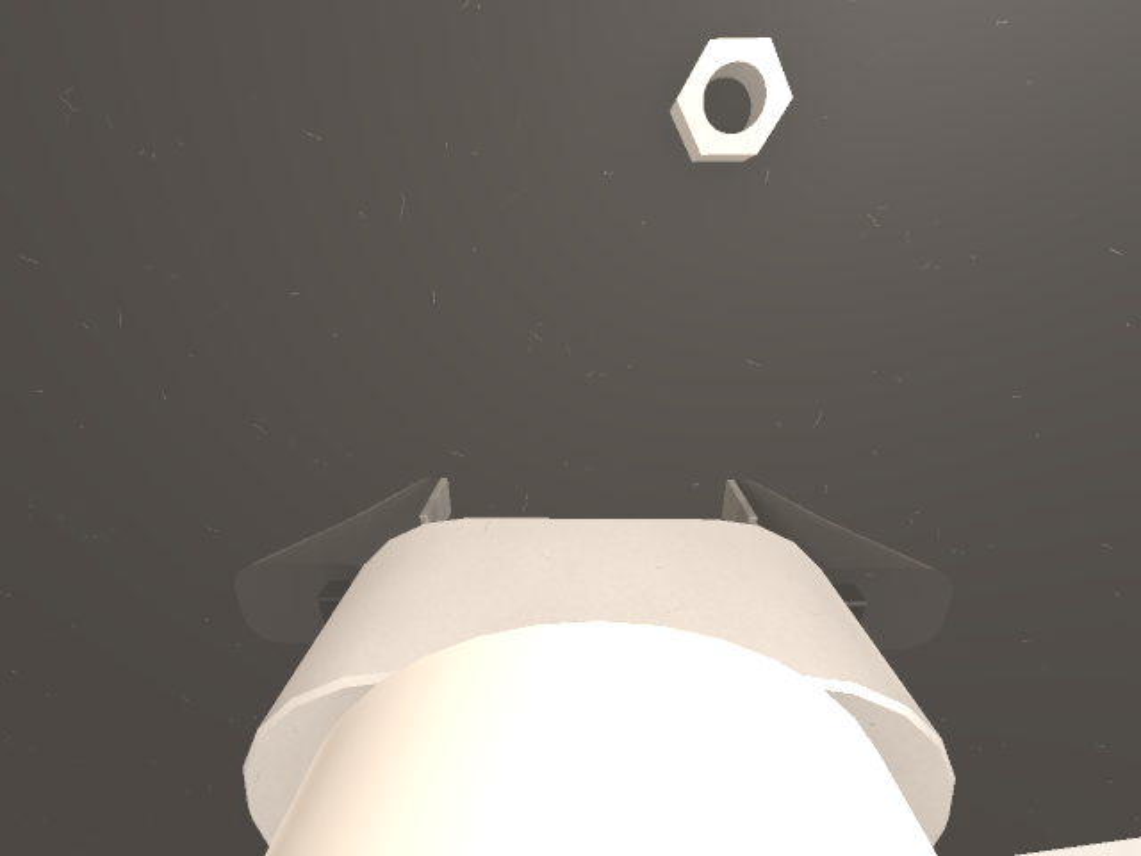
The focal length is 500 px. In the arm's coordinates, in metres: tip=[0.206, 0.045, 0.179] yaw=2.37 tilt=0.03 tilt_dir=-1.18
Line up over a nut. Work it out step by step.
Nut: at (760, 86)
Where the gripper would land: (589, 385)
Gap right in the picture ≈ 0.066 m
Gap up in the picture ≈ 0.127 m
Picture right, in the arm's axes = (cos(yaw), sin(yaw)) = (cos(2.37), sin(2.37)) = (-0.717, 0.697)
Picture up, in the arm's axes = (-sin(yaw), cos(yaw)) = (-0.697, -0.717)
Move = gap right × picture right + gap up × picture up = 0.066 × (-0.717, 0.697) + 0.127 × (-0.697, -0.717) = (-0.136, -0.045) m
Goal = tip + move = (0.206, 0.045) + (-0.136, -0.045) = (0.070, 0.000) m
Length of the move = √((-0.136)² + (-0.045)²) = 0.143 m
Already lined up (within 0.02 m)? 0.143 ≥ 0.02, so no
